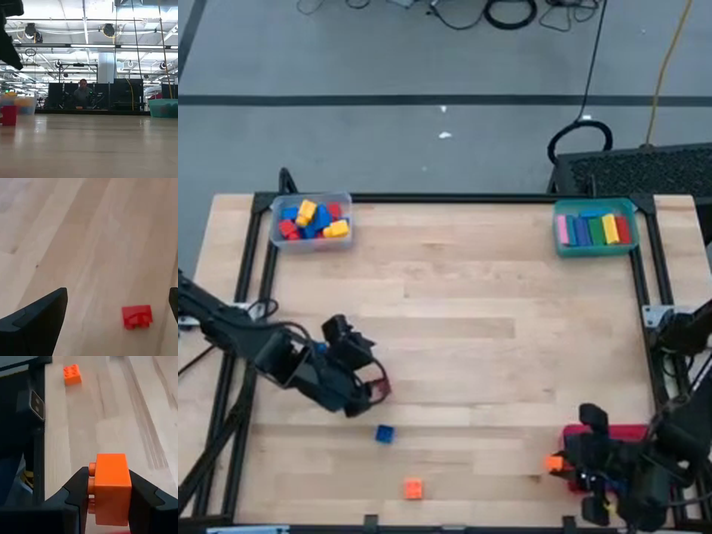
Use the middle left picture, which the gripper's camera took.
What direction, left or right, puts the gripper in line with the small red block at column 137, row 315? Right
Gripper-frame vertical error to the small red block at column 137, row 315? 6.4 cm down
